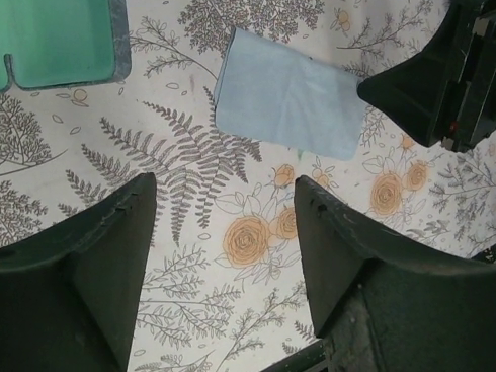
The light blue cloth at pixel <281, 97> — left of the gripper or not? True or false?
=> False.
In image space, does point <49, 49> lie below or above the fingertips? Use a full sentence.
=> In the photo, point <49, 49> is above the fingertips.
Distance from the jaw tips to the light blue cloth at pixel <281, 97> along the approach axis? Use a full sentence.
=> The gripper's remaining advance to be level with the light blue cloth at pixel <281, 97> is 13.3cm.
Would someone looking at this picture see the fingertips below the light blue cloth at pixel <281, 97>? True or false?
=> True.
